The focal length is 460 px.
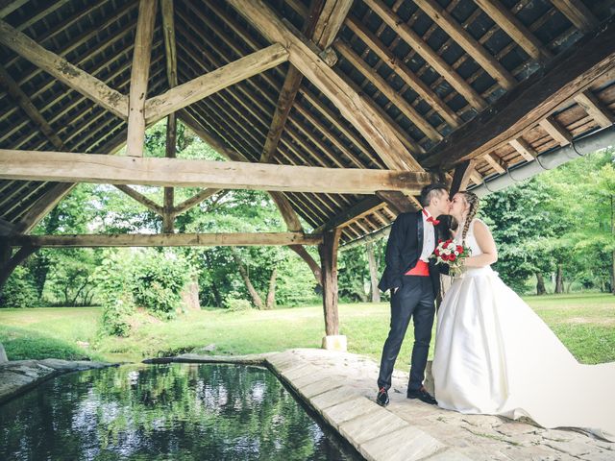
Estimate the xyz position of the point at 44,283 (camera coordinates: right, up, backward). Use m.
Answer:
(-12.97, -2.63, -22.67)

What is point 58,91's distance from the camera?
6859 mm

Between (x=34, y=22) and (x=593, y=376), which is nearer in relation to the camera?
(x=593, y=376)

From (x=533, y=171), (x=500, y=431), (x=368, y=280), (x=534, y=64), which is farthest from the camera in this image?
(x=368, y=280)

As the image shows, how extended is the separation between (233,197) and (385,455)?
14.9 m

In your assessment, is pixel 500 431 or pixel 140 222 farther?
pixel 140 222

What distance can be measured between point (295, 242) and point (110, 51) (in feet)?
15.4

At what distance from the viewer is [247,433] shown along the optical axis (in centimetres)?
383

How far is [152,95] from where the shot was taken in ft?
30.9

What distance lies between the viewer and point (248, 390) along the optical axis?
5984 millimetres

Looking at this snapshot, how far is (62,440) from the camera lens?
3.76 m

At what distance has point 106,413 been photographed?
15.6ft

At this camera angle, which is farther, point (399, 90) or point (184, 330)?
point (184, 330)

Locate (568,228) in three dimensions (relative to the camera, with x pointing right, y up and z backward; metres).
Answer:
(12.31, 0.11, -21.69)

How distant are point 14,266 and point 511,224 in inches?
760

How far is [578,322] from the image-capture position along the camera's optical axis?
11094 mm

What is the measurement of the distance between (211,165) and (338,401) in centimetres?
267

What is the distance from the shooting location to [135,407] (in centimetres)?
499

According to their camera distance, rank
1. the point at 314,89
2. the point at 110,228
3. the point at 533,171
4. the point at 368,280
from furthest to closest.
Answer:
the point at 368,280, the point at 110,228, the point at 314,89, the point at 533,171

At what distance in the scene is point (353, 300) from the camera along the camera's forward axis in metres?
28.7

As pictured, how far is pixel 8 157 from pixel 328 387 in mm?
3958

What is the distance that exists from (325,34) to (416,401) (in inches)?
155

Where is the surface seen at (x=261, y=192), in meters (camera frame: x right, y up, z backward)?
(-1.74, 1.45, -17.56)
